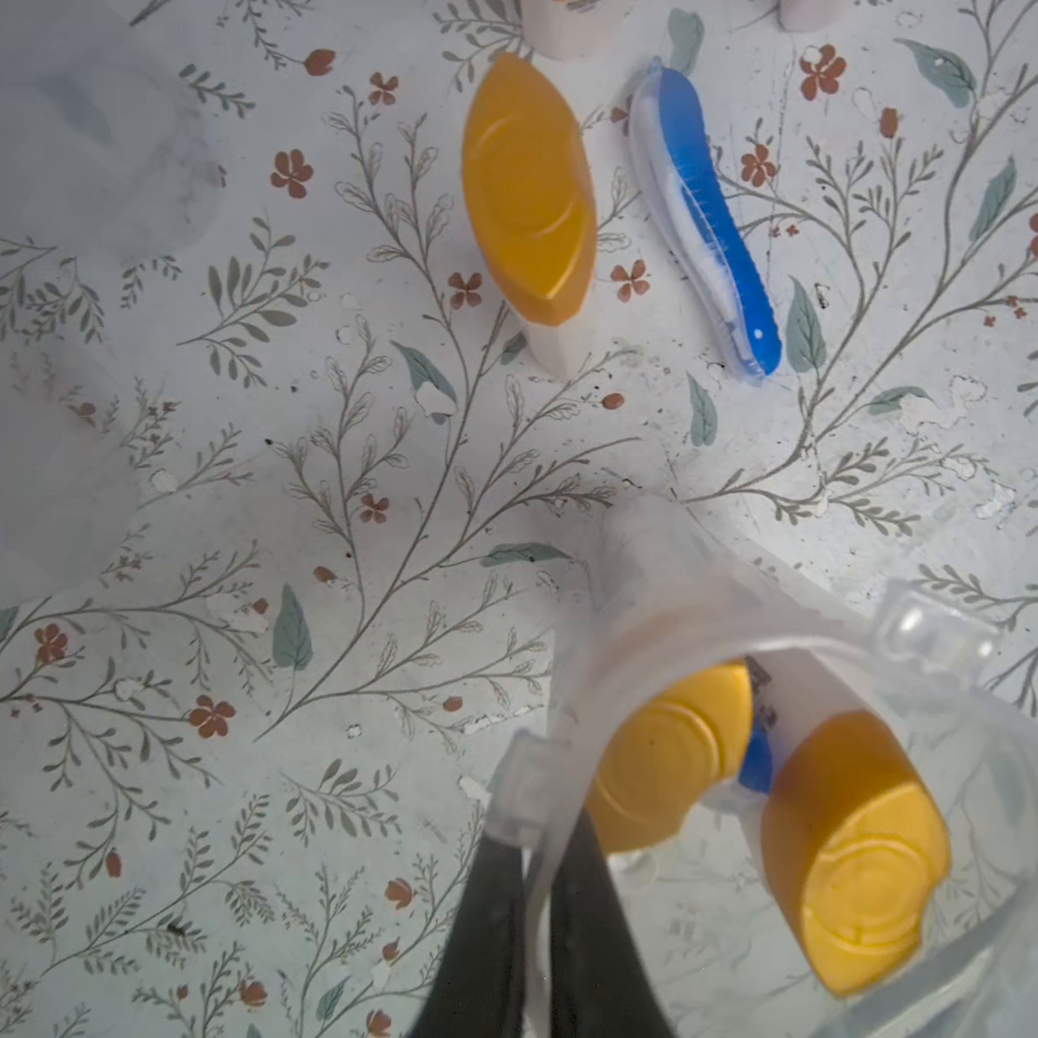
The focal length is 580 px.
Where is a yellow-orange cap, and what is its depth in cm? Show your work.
Pixel: (526, 172)
Edge pixels: (465, 201), (591, 178)
Apparent size = sqrt((591 - 465)^2 + (201 - 178)^2) = 128 px
Real size: about 2.5 cm
Distance from the camera = focal length * real size / apparent size = 580 * 2.5 / 128 = 11.3 cm
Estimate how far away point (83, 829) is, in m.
0.259
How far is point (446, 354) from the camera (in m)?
0.226
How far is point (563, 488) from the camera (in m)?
0.226
